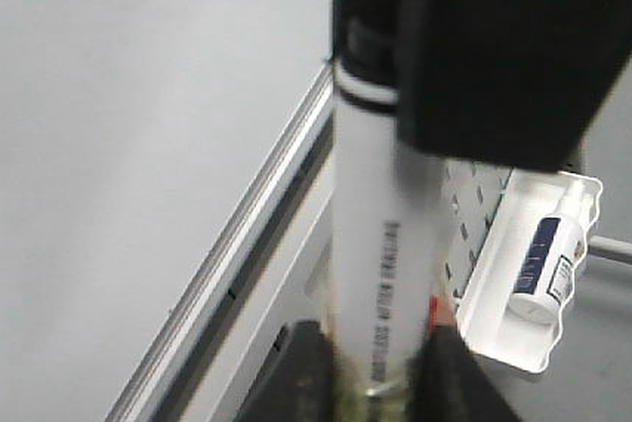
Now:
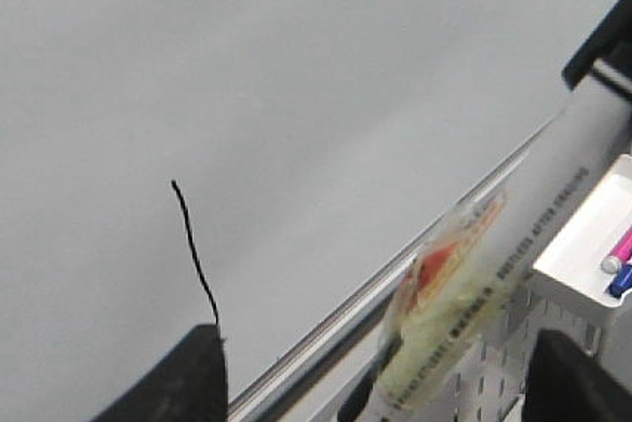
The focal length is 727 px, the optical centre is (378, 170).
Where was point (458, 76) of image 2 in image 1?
out of view
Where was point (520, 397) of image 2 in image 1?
[504, 195]
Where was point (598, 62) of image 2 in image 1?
moved
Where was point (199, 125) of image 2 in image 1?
out of view
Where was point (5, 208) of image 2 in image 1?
out of view
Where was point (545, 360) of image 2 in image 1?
on the gripper
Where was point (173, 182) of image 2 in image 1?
out of view
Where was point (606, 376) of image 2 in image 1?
on the gripper
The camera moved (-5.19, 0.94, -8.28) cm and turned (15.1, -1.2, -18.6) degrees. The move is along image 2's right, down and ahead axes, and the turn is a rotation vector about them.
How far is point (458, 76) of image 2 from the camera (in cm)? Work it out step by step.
Match in image 1: out of view, so can't triangulate
Estimated depth ≈ 38.6 cm
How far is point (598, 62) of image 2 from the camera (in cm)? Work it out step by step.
Match in image 1: it moved, so can't triangulate
Estimated depth ≈ 14.3 cm
